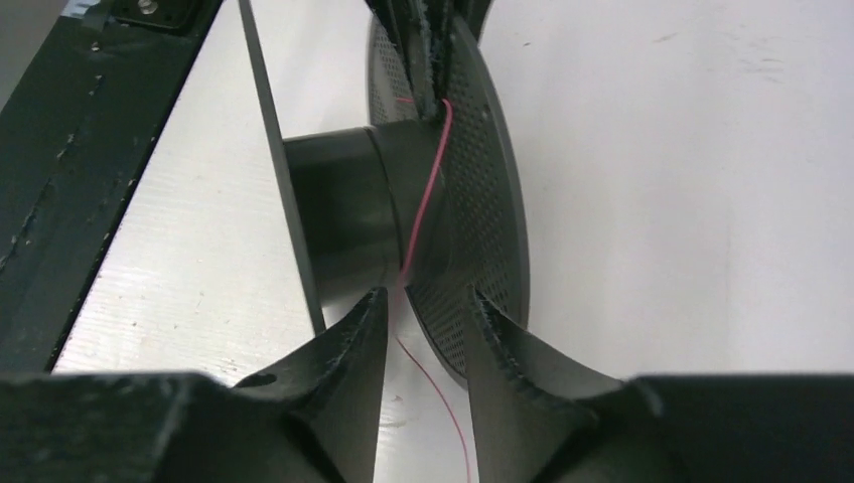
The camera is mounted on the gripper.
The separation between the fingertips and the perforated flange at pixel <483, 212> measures 3.5 cm.
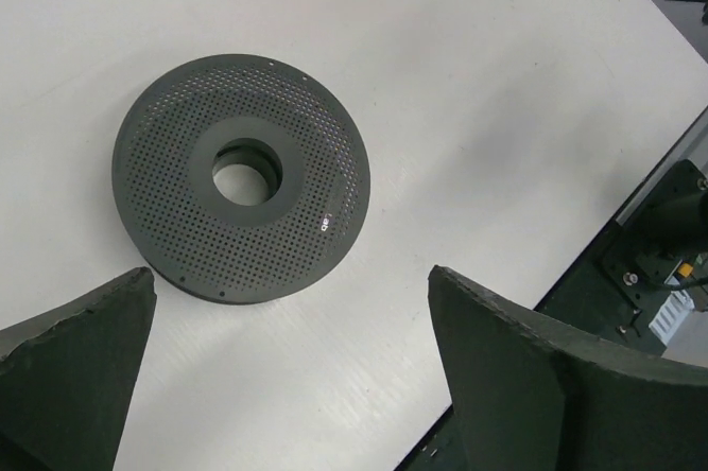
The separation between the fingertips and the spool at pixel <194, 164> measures 21.7 cm.
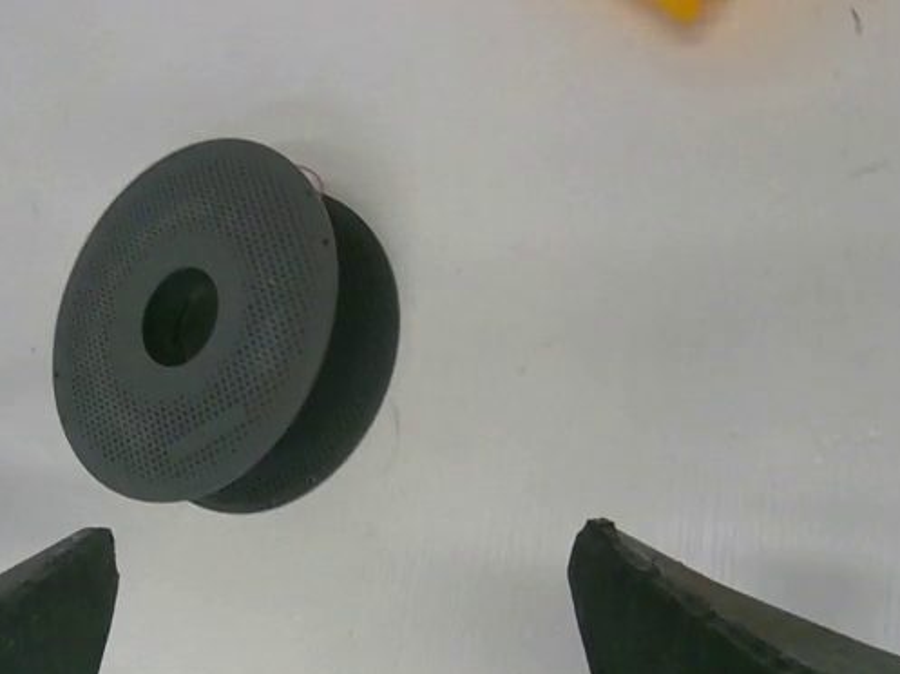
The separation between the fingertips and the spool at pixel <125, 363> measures 31.0 cm.
